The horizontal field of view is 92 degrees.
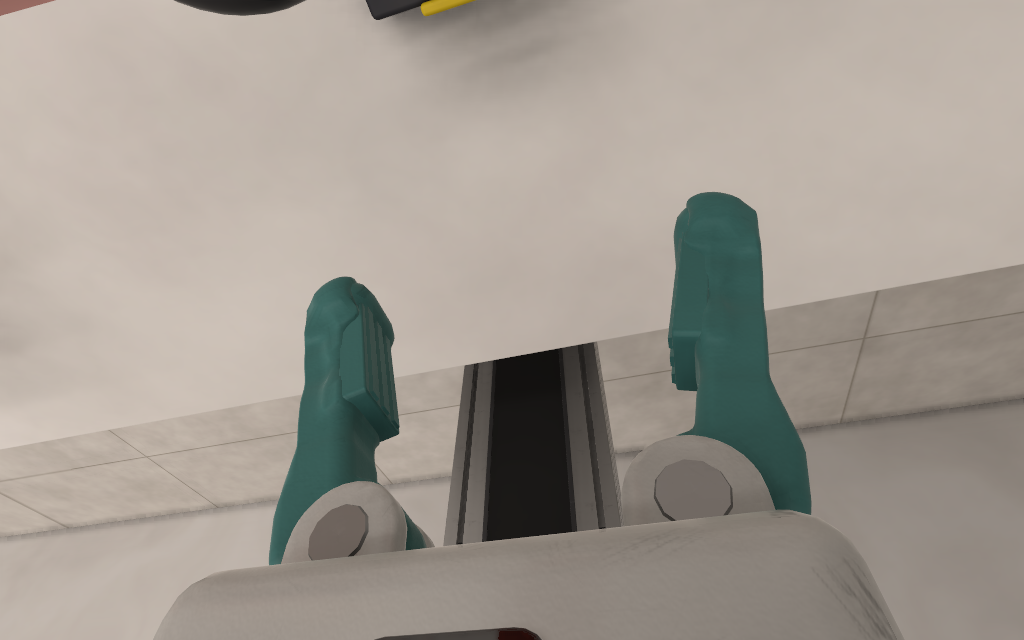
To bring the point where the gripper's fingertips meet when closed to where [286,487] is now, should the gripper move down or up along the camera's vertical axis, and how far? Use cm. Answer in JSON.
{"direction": "down", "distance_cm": 4.0}

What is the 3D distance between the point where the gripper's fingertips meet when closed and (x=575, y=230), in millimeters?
133

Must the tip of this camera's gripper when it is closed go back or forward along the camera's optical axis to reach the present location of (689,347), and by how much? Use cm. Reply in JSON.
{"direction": "back", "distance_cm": 3.8}

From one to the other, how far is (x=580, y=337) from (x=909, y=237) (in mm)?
174

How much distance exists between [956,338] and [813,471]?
1.751ft

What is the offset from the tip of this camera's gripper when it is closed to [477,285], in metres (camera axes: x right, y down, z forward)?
(-0.021, -0.007, 0.150)

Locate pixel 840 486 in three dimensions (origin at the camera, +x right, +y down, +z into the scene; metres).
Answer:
(0.980, 0.497, 1.468)

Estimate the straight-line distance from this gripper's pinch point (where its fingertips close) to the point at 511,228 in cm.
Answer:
13.0

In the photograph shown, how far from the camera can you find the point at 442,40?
19.1 centimetres

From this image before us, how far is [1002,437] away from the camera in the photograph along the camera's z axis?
1.44 meters

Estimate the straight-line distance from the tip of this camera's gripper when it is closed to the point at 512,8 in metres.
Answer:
0.12

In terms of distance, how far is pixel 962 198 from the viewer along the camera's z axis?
232 millimetres

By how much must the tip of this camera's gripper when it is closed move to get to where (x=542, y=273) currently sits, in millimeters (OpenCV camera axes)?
(14, -13, 144)

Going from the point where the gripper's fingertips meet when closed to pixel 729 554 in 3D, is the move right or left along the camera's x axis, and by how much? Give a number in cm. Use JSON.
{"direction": "right", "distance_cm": 1.7}

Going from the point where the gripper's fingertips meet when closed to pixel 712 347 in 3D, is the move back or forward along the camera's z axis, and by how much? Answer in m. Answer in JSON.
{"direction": "back", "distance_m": 0.042}

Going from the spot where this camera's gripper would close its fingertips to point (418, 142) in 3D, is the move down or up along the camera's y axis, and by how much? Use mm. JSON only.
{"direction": "up", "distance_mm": 67}

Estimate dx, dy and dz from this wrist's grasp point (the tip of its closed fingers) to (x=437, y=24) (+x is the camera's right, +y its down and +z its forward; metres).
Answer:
(-0.031, -0.100, 0.065)

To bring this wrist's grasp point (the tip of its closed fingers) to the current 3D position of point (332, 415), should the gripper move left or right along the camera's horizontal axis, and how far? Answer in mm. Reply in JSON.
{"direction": "left", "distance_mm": 36}

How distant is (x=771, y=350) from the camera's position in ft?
4.54

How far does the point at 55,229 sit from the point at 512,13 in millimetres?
253
